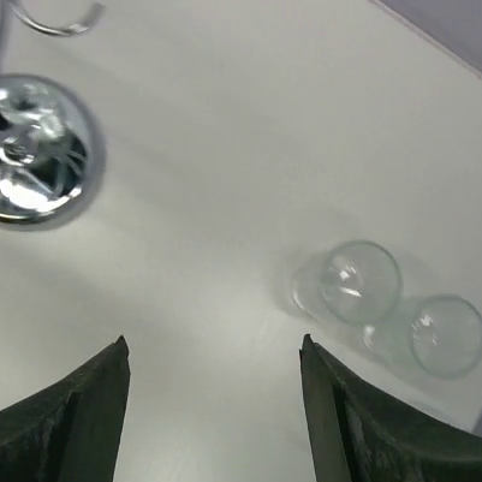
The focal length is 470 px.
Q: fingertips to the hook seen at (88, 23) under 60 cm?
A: yes
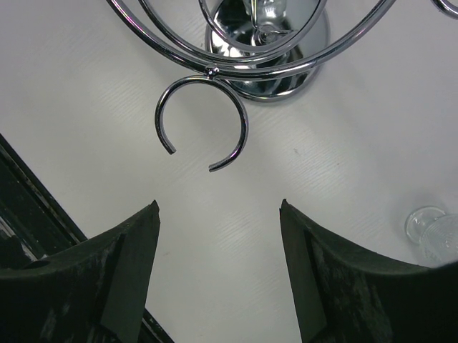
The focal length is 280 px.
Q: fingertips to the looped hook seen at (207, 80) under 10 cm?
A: yes
